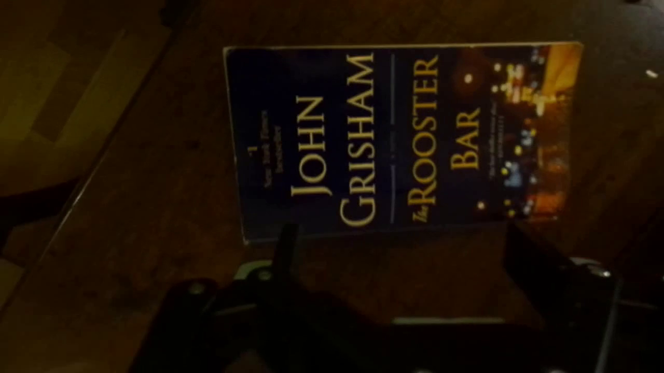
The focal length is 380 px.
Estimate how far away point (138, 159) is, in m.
0.218
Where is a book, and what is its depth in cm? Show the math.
Pixel: (397, 138)
Opposite edges: (234, 145), (568, 139)
Apparent size = sqrt((568 - 234)^2 + (145 - 139)^2) = 334 px
True size: about 19.0 cm
Depth = focal length * true size / apparent size = 380 * 19.0 / 334 = 21.6 cm
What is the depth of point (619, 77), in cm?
24.7
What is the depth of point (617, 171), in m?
0.264
